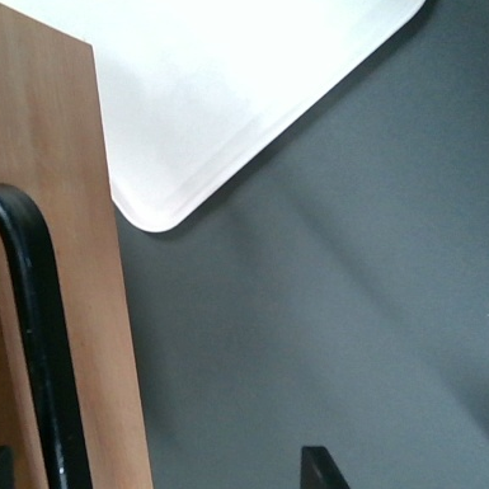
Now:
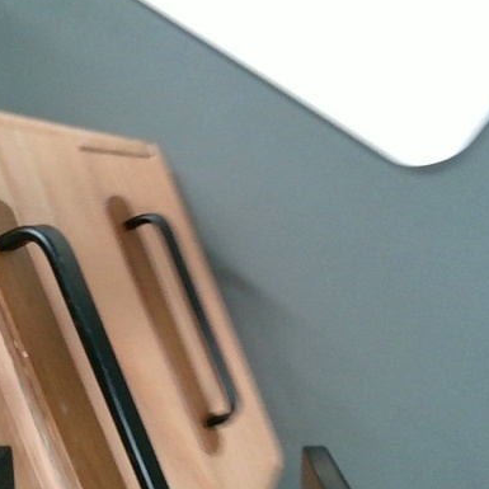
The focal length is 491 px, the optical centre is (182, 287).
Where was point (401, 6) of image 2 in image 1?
[162, 66]
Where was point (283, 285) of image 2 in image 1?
hidden
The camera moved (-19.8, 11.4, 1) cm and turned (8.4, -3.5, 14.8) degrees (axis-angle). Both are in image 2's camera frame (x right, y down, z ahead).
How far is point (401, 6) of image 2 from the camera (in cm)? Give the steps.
Same point in image 1: (162, 66)
Lens distortion: small
Without the rotation = (162, 66) rotated by (-8.4, 3.5, -14.8) degrees = (148, 155)
Parallax in x = 148 - 401 = -253 px
Pixels from centre = 148 - 182 = -34 px
Depth = (focal length × move right - pixels from centre × move ahead) / parallax = (491 × (-19.8) - (-34) × 1) / (-253) = (-9721.8 - (-34)) / (-253) = -9687.8 / (-253) = 38.3 cm
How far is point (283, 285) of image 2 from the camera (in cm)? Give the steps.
Same point in image 1: hidden, so can't triangulate
Estimated depth ≈ 46.2 cm
